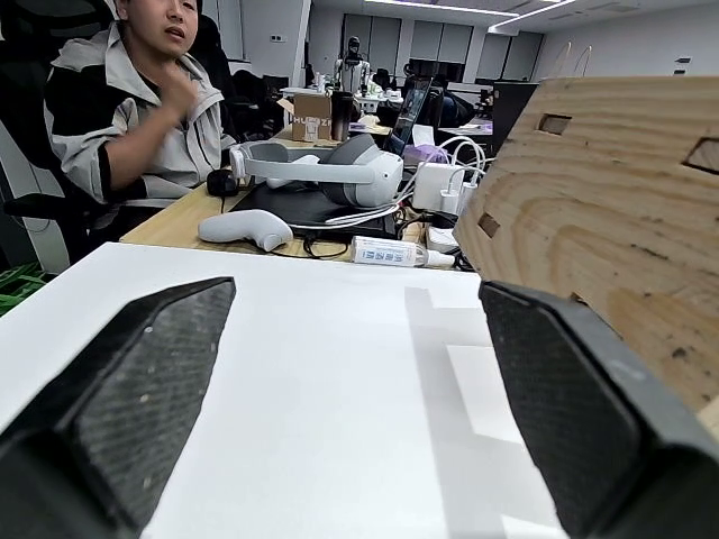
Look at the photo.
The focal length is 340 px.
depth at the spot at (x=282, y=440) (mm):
227
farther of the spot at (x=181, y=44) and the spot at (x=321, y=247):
spot at (x=181, y=44)
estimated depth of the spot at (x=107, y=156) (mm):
759
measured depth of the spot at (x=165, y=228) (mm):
507
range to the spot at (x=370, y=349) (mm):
311
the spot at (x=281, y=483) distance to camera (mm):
204
